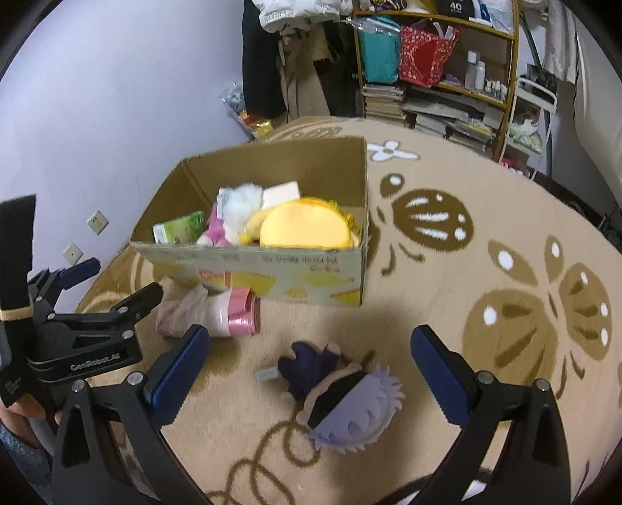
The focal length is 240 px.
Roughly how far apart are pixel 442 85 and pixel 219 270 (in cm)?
106.5

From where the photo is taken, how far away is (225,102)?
3.096 ft

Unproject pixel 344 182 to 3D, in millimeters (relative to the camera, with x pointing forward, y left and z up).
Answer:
(279, -41, 91)

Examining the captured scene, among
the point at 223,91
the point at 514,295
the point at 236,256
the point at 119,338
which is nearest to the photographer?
the point at 119,338

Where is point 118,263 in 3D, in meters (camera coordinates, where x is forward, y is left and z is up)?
(0.358, 0.374, -0.011)

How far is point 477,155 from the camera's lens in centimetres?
37.3

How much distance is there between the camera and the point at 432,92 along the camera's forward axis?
75.6 centimetres

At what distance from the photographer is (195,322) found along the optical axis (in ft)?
0.782

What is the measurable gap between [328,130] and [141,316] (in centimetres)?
51.5

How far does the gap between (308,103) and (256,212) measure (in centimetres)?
101.0

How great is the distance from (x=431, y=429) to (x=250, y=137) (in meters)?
1.472

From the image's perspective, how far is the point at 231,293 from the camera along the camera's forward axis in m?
0.249

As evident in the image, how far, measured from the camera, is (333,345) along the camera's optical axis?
20.7 centimetres

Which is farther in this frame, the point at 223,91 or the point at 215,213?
the point at 223,91

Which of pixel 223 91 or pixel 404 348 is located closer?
pixel 404 348

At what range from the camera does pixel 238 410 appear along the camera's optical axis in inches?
7.79

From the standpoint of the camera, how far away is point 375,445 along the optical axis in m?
0.161

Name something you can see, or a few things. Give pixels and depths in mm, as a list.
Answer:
- plastic bag (218, 315): 238 mm
- cardboard box (272, 267): 192 mm
- yellow plush (306, 229): 213 mm
- patterned beige rug (485, 272): 233 mm
